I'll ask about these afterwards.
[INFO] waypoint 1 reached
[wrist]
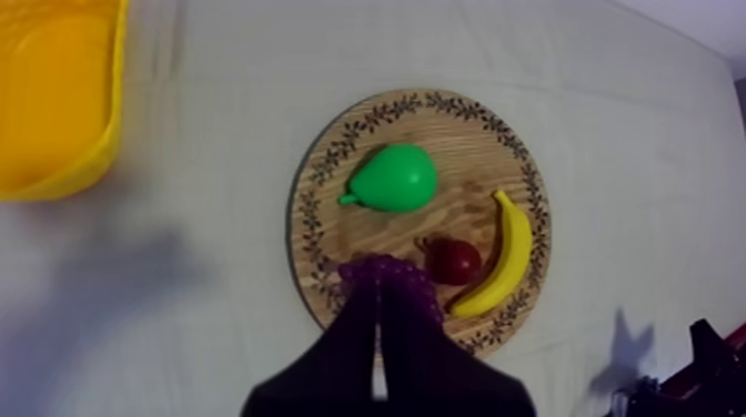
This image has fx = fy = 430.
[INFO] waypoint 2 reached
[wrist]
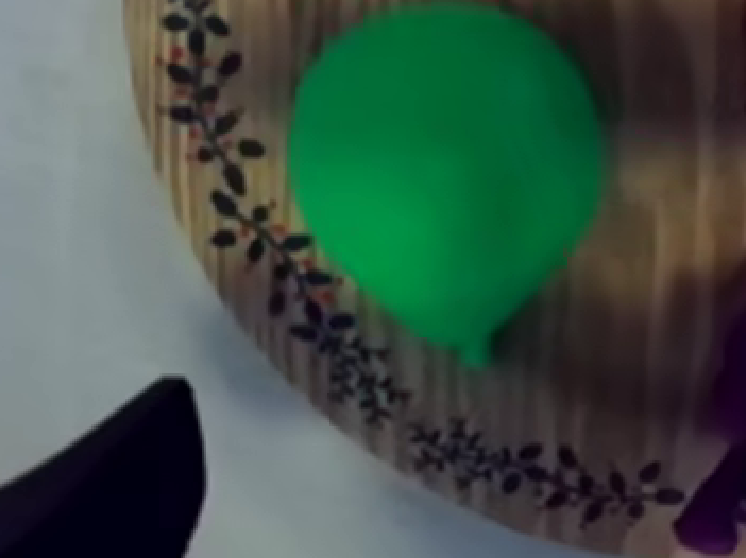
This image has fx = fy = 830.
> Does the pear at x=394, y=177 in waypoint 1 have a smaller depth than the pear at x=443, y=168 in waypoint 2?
No.
